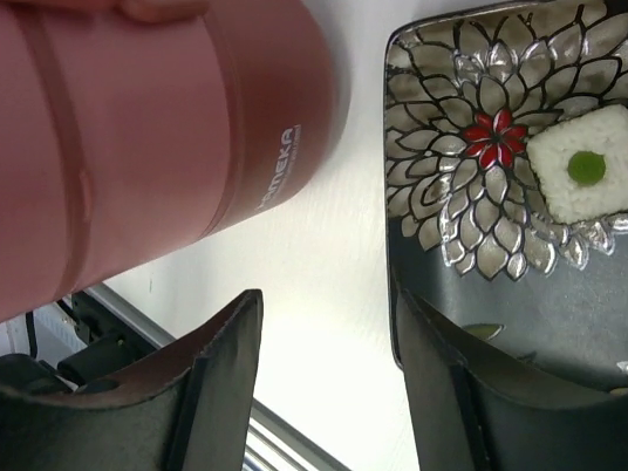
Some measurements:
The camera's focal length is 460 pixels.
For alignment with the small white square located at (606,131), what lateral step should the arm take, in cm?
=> right by 10.6 cm
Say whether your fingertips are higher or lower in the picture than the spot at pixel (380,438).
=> higher
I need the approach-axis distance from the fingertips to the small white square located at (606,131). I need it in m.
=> ~0.062 m
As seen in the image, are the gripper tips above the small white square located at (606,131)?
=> no
